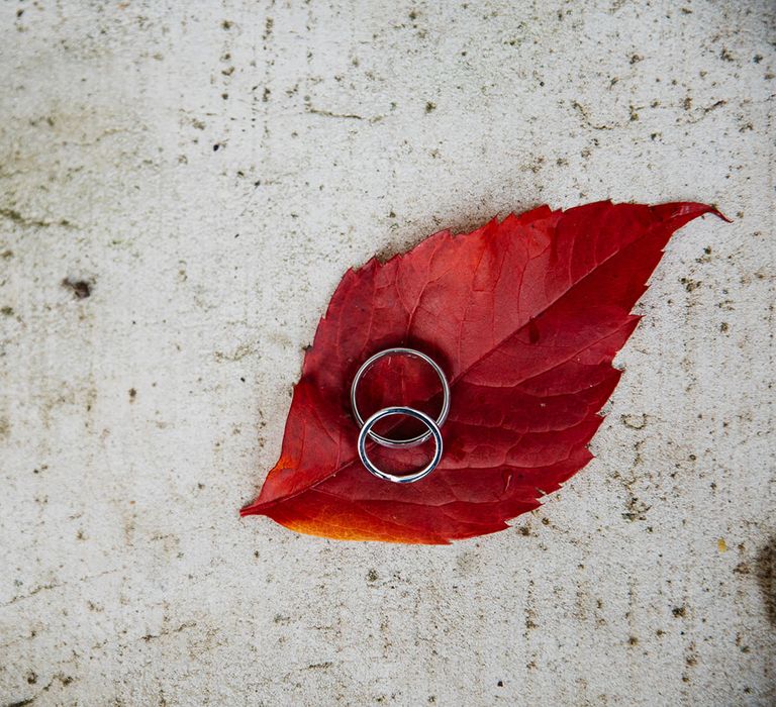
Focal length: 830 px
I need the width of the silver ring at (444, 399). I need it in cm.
That'd be about 2.1 centimetres.
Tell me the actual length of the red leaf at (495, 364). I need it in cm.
My estimate is 11.1 centimetres.
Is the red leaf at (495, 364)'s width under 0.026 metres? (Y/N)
N
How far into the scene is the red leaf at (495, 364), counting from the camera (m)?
Its depth is about 0.172 metres.
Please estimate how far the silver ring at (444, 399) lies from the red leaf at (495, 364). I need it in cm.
1.3 centimetres or so.
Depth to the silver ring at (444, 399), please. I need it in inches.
Its depth is about 6.7 inches.
